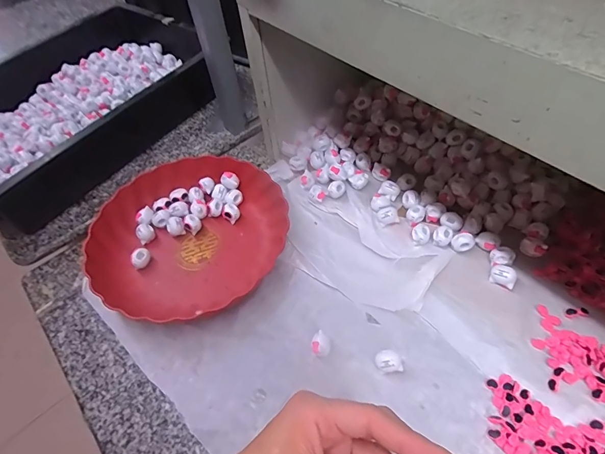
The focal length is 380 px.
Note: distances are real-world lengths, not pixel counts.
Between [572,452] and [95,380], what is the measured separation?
0.47 meters

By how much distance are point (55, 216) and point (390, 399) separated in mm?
512

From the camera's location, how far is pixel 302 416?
211 millimetres

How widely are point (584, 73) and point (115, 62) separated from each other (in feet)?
2.43

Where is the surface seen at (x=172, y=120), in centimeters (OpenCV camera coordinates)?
(-22.2, -18.3, 64.7)

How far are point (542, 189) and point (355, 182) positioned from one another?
22.9cm

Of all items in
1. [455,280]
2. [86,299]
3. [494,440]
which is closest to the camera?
[494,440]

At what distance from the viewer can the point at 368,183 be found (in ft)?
1.75

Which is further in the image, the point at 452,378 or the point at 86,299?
the point at 86,299

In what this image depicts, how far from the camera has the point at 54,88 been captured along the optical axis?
685mm

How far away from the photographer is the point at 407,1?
0.860 feet

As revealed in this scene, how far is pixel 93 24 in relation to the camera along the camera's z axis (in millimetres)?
734

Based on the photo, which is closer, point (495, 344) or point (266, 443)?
point (266, 443)

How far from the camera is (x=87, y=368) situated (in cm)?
42.0

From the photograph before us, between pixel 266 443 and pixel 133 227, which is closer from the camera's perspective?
pixel 266 443

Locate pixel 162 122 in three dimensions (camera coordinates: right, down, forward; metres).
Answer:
(-0.232, -0.174, 0.630)

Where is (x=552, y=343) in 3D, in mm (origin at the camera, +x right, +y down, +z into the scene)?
(248, 115, 376)

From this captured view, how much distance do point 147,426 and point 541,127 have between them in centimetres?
42.5

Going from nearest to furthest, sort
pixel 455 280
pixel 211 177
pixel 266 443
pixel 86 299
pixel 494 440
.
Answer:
pixel 266 443 → pixel 494 440 → pixel 455 280 → pixel 86 299 → pixel 211 177

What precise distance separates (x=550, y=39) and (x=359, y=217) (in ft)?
0.97

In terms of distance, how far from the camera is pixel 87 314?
461mm

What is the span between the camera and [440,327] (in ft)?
1.35

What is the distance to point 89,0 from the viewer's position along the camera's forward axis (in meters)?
1.09
